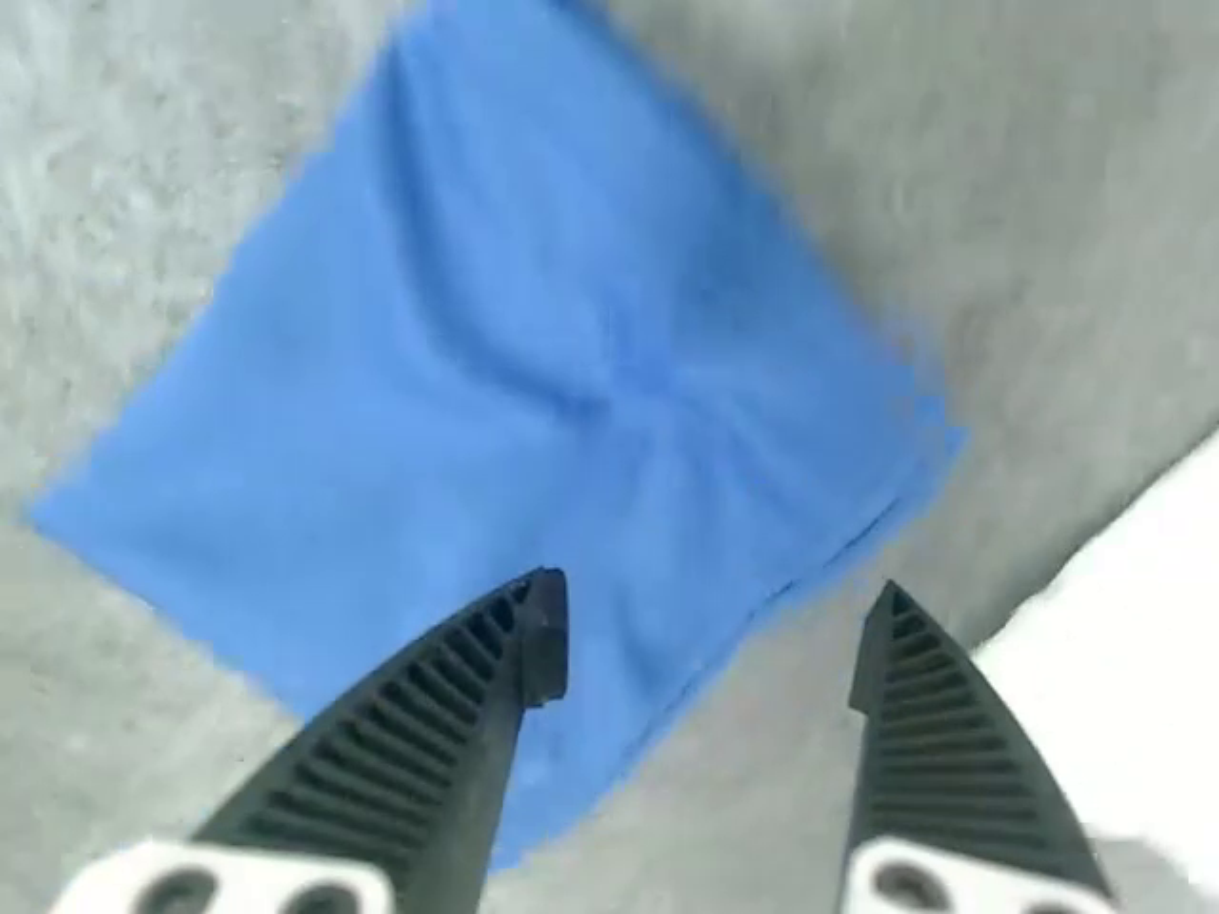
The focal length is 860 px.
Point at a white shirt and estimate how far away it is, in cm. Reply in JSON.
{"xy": [1124, 631], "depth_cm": 20.0}
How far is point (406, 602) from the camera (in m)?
0.223
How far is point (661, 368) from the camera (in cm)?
20.6
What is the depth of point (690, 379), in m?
0.206
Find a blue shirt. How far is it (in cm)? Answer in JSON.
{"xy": [555, 381], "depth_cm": 20.8}
